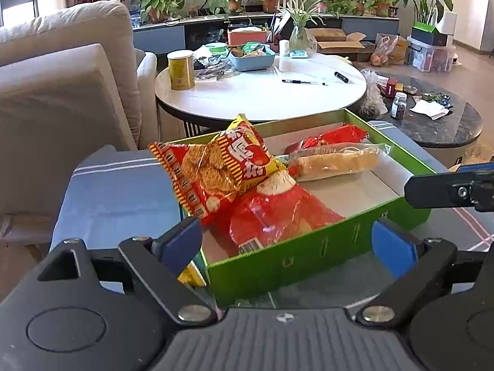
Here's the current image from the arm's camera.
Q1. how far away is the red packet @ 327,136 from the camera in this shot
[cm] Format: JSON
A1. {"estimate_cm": 40.7}

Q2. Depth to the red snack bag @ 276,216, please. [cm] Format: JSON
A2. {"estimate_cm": 28.6}

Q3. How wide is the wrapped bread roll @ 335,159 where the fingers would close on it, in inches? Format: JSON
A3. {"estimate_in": 1.5}

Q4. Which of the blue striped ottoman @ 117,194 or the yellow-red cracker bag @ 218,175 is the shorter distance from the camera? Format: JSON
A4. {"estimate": "yellow-red cracker bag"}

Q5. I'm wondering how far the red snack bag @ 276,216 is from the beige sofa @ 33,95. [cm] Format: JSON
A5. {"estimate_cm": 44.7}

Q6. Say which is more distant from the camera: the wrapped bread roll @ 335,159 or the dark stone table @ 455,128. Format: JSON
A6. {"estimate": "dark stone table"}

